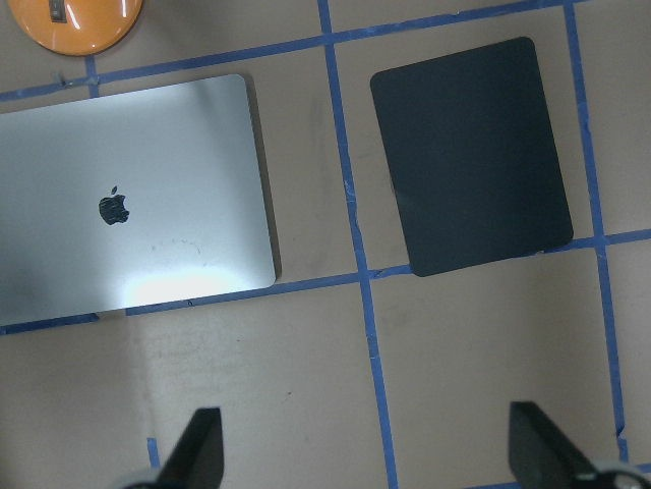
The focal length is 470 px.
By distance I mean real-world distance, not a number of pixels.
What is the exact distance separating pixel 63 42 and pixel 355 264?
36.8 cm

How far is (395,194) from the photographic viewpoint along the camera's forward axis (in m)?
0.474

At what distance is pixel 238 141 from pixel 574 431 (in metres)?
0.455

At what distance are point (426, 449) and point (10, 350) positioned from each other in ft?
1.483

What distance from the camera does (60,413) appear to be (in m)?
0.500

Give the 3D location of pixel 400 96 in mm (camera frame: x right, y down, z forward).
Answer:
(68, -144, 468)

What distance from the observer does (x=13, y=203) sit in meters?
0.483

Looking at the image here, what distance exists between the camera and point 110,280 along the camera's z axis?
485 millimetres

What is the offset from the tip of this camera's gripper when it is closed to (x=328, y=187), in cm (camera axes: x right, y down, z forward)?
(-1.5, -11.4, 31.7)

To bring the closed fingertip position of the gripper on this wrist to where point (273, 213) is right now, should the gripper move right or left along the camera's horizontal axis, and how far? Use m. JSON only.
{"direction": "left", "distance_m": 0.071}

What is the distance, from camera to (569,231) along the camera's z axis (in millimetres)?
471

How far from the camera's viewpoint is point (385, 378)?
487 millimetres

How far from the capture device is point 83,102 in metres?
0.476

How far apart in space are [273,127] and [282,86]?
0.139ft

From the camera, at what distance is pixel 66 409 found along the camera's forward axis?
0.499 metres

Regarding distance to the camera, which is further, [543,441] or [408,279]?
[408,279]

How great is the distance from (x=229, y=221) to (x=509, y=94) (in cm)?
30.6

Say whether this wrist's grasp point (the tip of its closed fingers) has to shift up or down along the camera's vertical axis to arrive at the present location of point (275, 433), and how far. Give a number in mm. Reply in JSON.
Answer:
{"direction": "down", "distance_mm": 141}

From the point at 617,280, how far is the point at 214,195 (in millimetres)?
418

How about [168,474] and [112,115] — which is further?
[112,115]

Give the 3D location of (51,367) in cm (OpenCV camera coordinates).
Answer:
(-29.8, 13.4, 49.7)

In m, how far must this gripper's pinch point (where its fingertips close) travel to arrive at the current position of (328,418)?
0.354

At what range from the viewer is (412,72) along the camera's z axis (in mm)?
466

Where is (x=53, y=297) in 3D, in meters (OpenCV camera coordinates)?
(-0.290, 0.059, 0.488)
